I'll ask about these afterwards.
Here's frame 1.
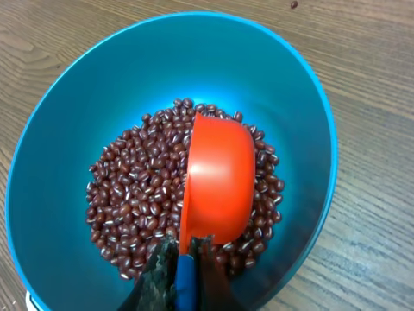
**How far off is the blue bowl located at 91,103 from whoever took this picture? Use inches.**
7

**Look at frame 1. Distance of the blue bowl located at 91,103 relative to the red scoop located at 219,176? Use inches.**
5

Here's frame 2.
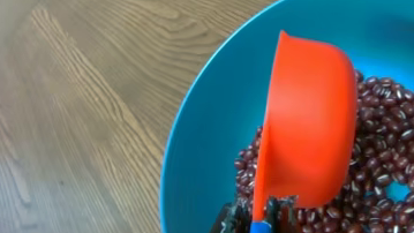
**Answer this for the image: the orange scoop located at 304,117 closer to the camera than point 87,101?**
yes

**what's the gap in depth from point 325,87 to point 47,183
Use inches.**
15

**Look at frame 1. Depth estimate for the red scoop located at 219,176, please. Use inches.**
4

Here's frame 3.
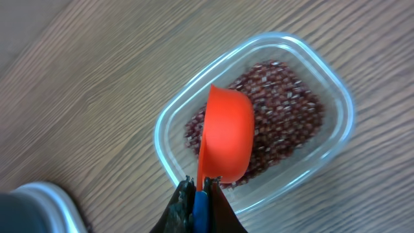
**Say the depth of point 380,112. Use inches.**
8

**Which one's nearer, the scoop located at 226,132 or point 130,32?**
scoop located at 226,132

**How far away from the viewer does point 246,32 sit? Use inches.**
10

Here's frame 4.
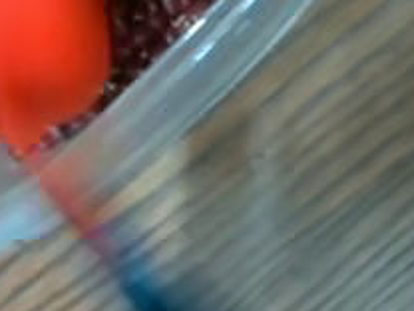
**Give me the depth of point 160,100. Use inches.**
5

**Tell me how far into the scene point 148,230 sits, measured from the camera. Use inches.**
8

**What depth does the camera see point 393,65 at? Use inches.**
7

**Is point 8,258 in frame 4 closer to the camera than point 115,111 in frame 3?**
yes

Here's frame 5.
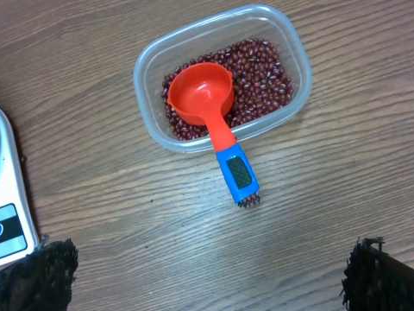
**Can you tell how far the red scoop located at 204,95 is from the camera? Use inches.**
12

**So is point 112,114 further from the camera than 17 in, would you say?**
no

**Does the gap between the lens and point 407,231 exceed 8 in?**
yes

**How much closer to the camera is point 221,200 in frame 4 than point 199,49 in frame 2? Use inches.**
8

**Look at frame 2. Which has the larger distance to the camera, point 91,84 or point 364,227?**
point 91,84

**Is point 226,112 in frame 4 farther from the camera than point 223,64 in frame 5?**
no

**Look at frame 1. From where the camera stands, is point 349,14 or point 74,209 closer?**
point 74,209

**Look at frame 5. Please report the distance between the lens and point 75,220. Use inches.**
13

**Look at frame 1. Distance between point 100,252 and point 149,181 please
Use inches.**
2

